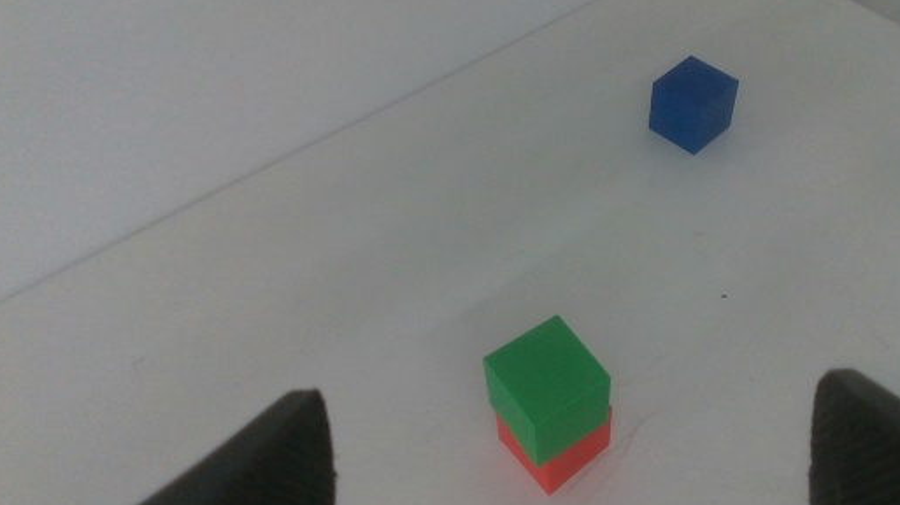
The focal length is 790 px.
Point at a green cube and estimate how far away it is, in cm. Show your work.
Position in the image: (544, 381)
Edge pixels: (515, 338), (582, 437)
Size in pixels = sqrt((582 - 515)**2 + (437 - 338)**2) = 120 px
Physical size ~ 6.9 cm
Depth = focal length * physical size / size in pixels = 790 * 6.9 / 120 = 45.4 cm
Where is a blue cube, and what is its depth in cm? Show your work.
Position in the image: (695, 106)
Edge pixels: (671, 141), (712, 65)
Size in pixels = sqrt((712 - 671)**2 + (141 - 65)**2) = 86 px
Physical size ~ 7.0 cm
Depth = focal length * physical size / size in pixels = 790 * 7.0 / 86 = 64.3 cm
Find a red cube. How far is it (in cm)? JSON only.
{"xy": [555, 472], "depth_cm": 46.4}
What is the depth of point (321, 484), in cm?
11.2
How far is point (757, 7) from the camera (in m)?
0.800
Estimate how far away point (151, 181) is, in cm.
60.4
